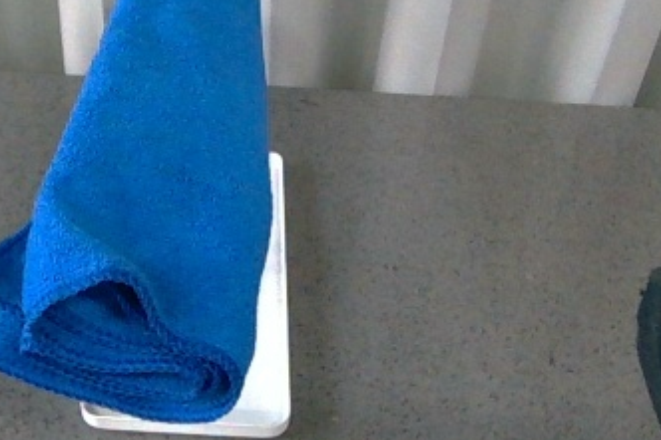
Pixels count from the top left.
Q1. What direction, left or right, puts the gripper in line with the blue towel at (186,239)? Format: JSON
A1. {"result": "left"}

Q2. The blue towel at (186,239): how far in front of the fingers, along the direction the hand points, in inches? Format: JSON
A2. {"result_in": 6.5}

